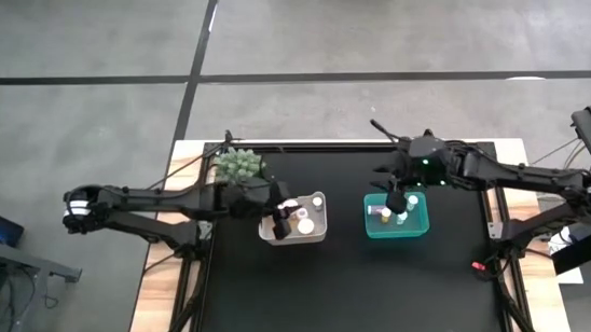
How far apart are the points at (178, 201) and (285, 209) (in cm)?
24.5
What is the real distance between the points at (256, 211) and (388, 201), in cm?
31.3
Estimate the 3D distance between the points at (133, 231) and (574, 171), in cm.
95.8
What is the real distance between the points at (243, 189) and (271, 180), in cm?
9.9
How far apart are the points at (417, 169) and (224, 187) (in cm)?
43.9
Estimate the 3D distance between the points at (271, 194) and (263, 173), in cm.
9.0
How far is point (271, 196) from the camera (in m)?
0.806
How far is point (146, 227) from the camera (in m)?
0.822
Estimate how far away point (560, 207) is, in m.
0.771
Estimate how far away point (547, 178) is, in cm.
67.1
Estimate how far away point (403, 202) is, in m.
0.808
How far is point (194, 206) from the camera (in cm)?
72.8
